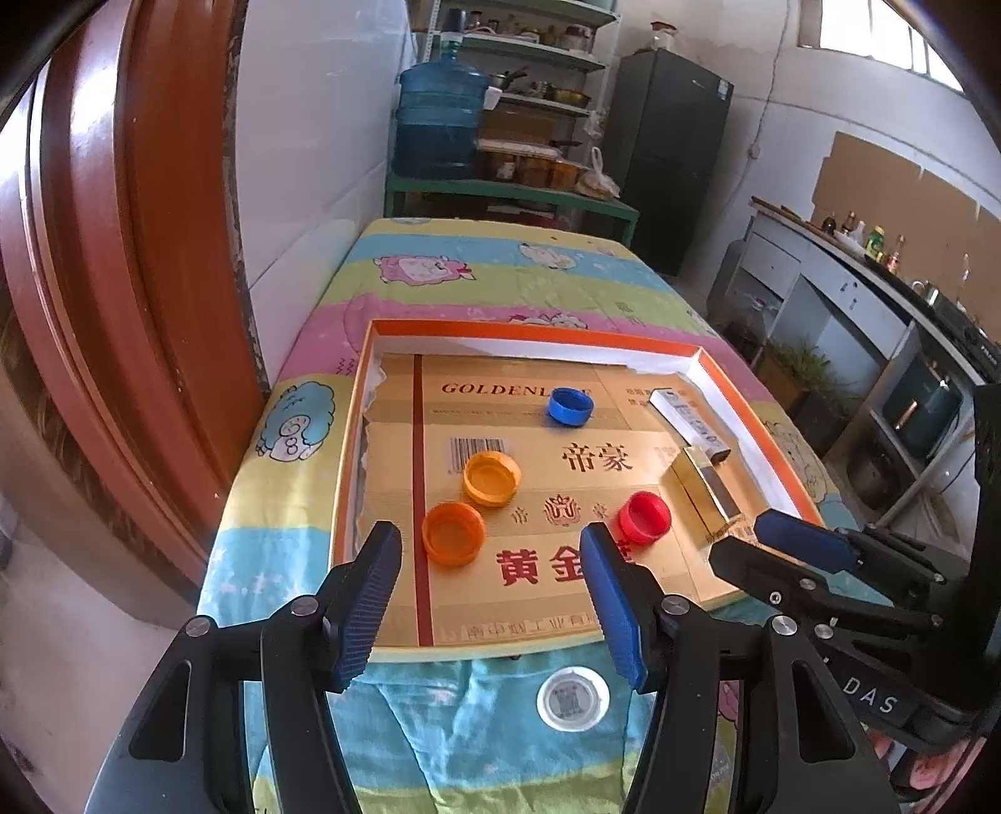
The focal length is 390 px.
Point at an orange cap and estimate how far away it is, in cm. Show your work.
Pixel: (453, 530)
Edge pixels: (421, 534), (485, 534)
Span in the image = 485 - 421 = 64 px
Physical span ~ 3.0 cm
Distance = focal length * physical span / span in the image = 390 * 3.0 / 64 = 18.3 cm
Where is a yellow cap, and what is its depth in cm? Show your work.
Pixel: (492, 476)
Edge pixels: (465, 466), (515, 490)
Span in the image = sqrt((515 - 465)**2 + (490 - 466)**2) = 55 px
Physical span ~ 3.0 cm
Distance = focal length * physical span / span in the image = 390 * 3.0 / 55 = 21.3 cm
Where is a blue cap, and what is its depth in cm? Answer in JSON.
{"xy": [571, 405], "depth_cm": 26.9}
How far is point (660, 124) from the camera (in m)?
1.484
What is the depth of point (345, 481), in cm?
17.4
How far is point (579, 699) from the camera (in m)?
0.134
